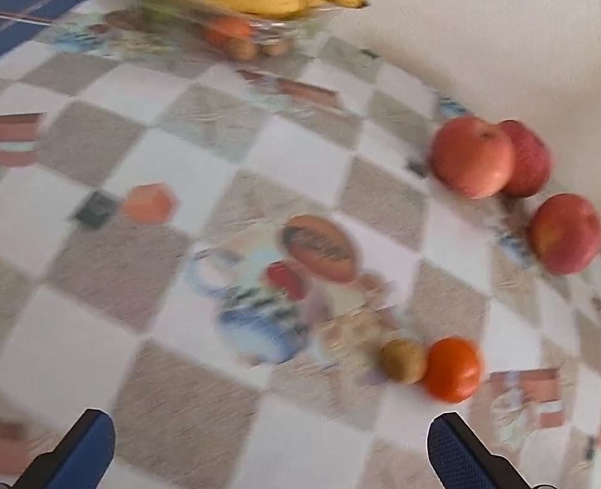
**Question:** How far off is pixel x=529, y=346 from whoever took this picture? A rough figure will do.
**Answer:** about 25 cm

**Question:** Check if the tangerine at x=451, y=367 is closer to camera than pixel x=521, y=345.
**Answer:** yes

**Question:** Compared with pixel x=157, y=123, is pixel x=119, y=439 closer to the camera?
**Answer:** yes

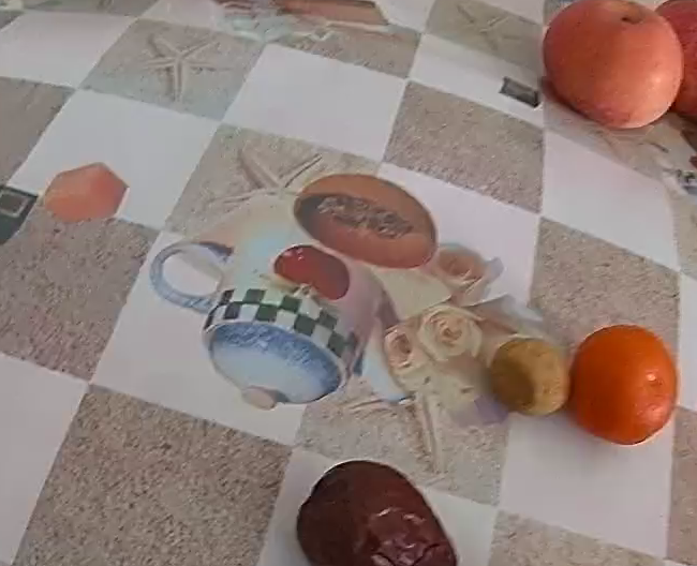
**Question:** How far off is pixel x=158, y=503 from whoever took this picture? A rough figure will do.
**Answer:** about 17 cm

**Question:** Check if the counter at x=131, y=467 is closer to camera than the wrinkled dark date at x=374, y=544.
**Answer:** no

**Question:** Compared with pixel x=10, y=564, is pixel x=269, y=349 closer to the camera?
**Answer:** no

